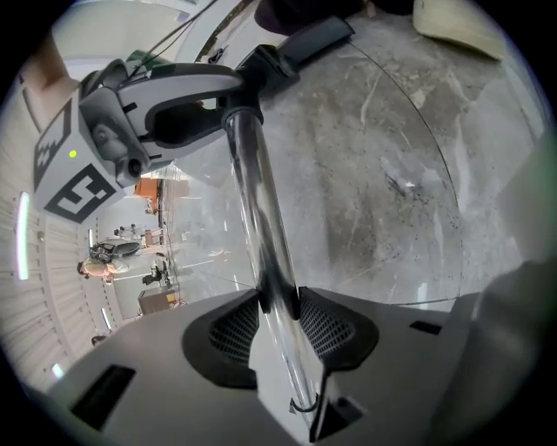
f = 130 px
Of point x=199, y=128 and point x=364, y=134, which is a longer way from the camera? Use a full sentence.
Between point x=199, y=128 and point x=364, y=134, the one lying at greater depth is point x=199, y=128.
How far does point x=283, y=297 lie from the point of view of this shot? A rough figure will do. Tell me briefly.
By my estimate, point x=283, y=297 is 10 cm from the camera.
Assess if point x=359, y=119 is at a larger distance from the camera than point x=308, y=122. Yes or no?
No.
